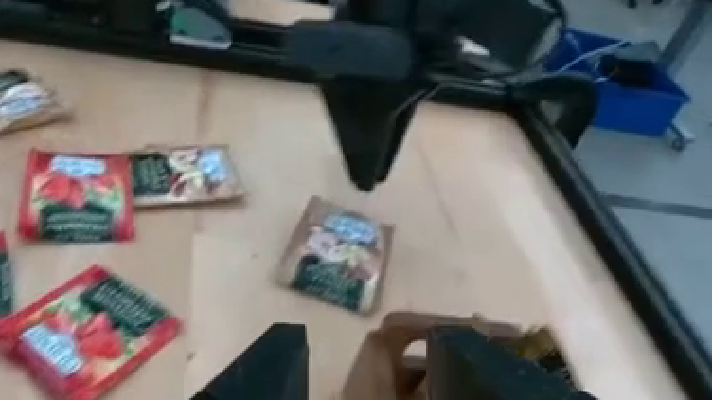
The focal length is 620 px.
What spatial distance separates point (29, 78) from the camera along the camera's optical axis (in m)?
0.440

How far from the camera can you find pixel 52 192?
35.5 cm

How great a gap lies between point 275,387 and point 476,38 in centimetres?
28.7

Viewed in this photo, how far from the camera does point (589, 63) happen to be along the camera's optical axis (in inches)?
107.79

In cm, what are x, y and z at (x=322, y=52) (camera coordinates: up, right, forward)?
(6.6, -1.6, 27.8)

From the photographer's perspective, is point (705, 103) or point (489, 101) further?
point (705, 103)

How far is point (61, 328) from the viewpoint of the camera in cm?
28.8

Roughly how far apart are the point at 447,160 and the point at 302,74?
150 mm

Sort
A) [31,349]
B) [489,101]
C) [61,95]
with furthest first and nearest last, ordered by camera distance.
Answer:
[489,101] → [61,95] → [31,349]

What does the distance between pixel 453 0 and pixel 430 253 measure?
16.8cm

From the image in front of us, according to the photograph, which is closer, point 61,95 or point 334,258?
point 334,258

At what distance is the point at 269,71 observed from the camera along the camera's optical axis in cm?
54.1

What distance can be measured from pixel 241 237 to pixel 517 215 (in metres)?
0.223

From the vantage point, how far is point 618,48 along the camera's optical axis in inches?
112.68

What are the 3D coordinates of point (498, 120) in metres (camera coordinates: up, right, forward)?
(0.075, 0.135, 0.602)

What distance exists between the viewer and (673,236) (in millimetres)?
2180

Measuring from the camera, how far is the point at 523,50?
1.064 feet

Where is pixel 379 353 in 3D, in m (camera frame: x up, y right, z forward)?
(-0.071, 0.010, 0.282)

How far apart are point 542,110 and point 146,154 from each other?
0.373m

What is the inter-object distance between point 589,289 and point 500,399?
0.393 metres

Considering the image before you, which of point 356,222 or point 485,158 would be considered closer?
point 356,222

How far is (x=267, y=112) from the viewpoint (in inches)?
19.76

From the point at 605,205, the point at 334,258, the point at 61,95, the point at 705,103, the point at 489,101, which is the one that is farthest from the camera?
the point at 705,103
